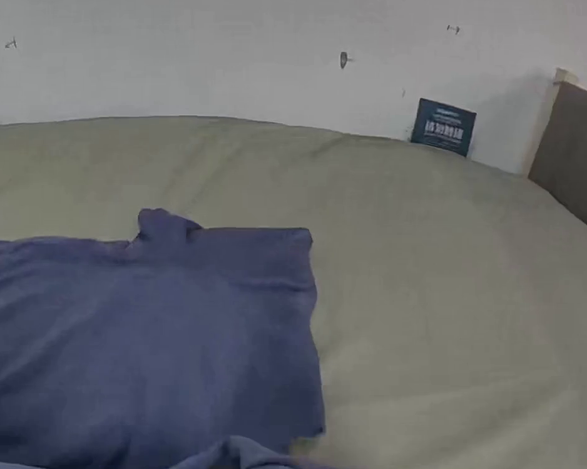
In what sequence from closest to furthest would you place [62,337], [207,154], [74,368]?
1. [74,368]
2. [62,337]
3. [207,154]

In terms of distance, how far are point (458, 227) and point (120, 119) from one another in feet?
2.682

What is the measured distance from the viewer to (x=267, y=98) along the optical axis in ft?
3.023

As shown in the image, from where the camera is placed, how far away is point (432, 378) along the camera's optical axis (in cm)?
28.4

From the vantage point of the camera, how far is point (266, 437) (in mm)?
219

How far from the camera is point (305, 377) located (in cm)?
26.2

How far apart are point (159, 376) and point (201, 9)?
88.9cm

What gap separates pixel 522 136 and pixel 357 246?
856mm

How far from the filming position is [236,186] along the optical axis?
0.530 metres

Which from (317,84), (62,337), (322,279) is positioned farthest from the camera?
(317,84)

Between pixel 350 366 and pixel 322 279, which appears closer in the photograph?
pixel 350 366

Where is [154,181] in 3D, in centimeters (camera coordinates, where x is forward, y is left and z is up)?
(52.3, 21.2, 8.8)

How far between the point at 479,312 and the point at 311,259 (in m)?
0.202

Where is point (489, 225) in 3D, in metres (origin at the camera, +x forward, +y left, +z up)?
(0.540, -0.324, 0.027)

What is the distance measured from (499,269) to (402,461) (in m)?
0.319

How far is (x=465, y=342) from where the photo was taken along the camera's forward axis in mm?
324

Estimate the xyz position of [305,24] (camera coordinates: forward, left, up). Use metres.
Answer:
(0.817, -0.043, 0.536)

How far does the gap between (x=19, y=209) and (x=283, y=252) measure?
0.403 meters

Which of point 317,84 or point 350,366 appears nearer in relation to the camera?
point 350,366

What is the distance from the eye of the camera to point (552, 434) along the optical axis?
24.3cm

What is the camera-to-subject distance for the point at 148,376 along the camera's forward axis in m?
0.241

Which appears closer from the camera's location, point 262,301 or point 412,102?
point 262,301

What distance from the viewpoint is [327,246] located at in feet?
1.402
